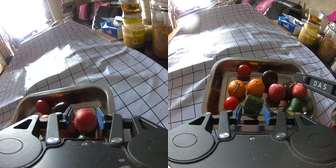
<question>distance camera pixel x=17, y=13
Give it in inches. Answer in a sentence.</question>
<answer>Pixel x=17, y=13 sits about 113.7 inches away.</answer>
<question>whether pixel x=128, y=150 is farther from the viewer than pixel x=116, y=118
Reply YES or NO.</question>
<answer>NO</answer>
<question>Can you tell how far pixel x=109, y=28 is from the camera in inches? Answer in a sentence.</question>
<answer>It's about 17.5 inches away.</answer>
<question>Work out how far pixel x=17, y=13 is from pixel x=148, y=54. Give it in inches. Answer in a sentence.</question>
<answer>The distance is about 179.6 inches.</answer>
